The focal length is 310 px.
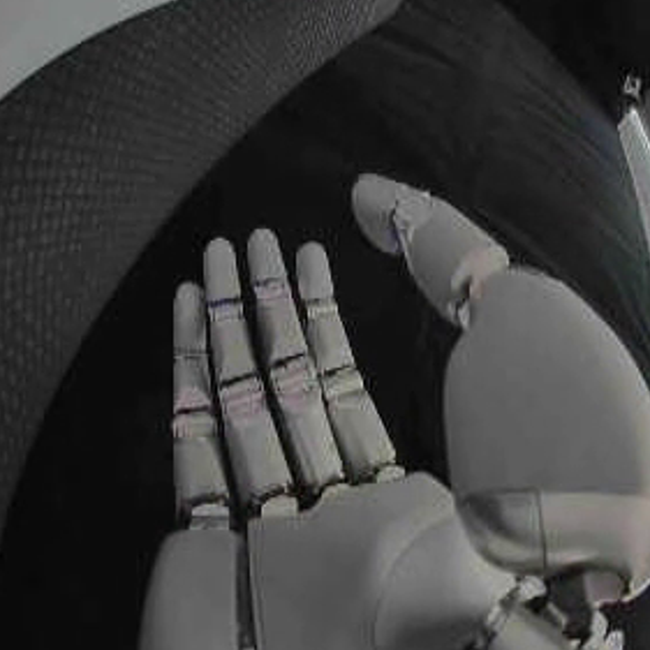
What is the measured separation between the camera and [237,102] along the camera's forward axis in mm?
290

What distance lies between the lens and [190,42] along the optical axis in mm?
185

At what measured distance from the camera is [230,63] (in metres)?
0.24

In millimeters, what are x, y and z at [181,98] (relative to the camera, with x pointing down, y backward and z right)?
(-138, -215, -122)

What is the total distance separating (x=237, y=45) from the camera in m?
0.23

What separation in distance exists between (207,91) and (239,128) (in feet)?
0.29

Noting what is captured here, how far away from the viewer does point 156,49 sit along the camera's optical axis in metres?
0.16

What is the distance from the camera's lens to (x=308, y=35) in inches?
12.88

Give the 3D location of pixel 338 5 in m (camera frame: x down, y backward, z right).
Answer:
(-0.344, -0.339, -0.002)

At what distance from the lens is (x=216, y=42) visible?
0.681 feet

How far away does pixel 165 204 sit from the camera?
0.27 m

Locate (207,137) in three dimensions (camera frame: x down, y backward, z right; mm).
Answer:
(-141, -278, -121)

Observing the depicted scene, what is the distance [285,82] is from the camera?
35.6cm
